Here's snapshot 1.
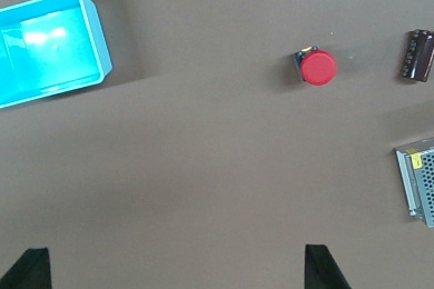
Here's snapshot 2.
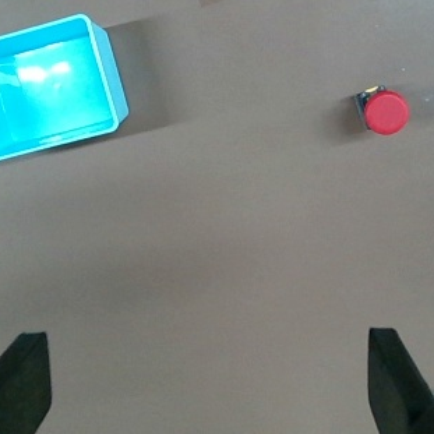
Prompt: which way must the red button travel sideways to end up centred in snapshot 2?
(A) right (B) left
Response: B

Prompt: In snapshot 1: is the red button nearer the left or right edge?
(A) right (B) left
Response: A

